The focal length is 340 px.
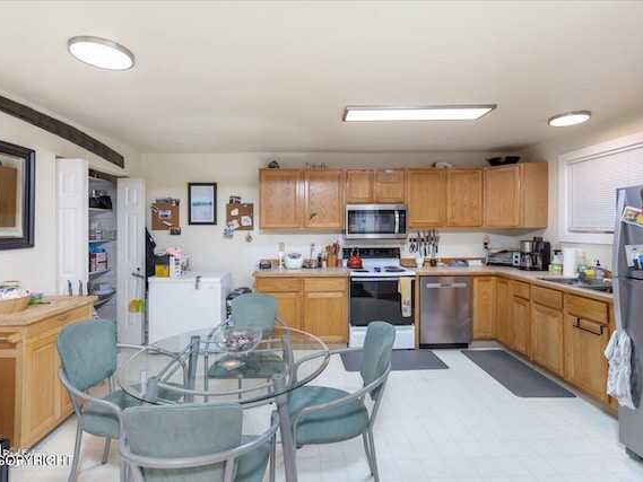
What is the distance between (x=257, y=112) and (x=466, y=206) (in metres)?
2.70

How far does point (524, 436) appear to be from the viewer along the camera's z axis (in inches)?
89.7

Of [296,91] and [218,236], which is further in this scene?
[218,236]

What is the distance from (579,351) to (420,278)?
147cm

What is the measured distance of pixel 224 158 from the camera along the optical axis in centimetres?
421

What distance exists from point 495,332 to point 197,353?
3272 mm

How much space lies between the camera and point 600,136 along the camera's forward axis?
320cm

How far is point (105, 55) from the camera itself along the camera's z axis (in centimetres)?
177

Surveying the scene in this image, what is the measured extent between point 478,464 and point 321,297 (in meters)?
2.05

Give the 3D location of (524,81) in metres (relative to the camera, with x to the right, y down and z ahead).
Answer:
(1.33, -1.05, 2.25)

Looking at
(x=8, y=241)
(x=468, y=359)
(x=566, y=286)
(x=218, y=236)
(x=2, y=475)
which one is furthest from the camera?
(x=218, y=236)

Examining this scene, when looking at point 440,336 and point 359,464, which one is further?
point 440,336

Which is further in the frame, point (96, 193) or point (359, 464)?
point (96, 193)

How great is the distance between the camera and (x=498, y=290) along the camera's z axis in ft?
12.4

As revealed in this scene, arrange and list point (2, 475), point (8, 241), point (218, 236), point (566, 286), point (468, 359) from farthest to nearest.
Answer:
point (218, 236), point (468, 359), point (566, 286), point (8, 241), point (2, 475)

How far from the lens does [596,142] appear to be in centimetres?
326

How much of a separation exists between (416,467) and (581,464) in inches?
38.4

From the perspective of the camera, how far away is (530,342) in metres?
3.29

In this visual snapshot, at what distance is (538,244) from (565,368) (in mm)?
1509

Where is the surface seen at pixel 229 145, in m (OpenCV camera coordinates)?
(-1.05, -1.10, 3.80)

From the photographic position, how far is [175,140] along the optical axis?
3.59 m

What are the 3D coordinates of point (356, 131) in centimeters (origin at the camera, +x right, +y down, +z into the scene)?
(34, -108, 332)

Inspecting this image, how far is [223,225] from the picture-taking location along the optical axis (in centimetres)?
422
